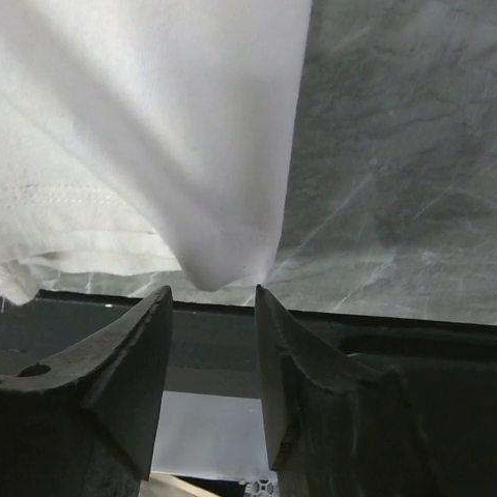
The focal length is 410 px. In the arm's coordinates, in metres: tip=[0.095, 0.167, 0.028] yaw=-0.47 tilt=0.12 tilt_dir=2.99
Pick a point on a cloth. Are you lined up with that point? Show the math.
Cloth: at (84, 135)
Spot straight below the gripper: (213, 288)
Error right in the picture ~ -0.031 m
Error up in the picture ~ 0.065 m
Picture right, in the arm's axes = (cos(yaw), sin(yaw)) = (cos(-0.47), sin(-0.47)) = (0.892, -0.453)
Picture up, in the arm's axes = (-sin(yaw), cos(yaw)) = (0.453, 0.892)
Move = error right * picture right + error up * picture up = -0.031 * (0.892, -0.453) + 0.065 * (0.453, 0.892) = (0.002, 0.072) m
Target = tip + move = (0.095, 0.167) + (0.002, 0.072) = (0.097, 0.239) m
Length of the move = sqrt(0.002**2 + 0.072**2) = 0.072 m
Lined up (within 0.02 m)? 0.072 >= 0.02, so no
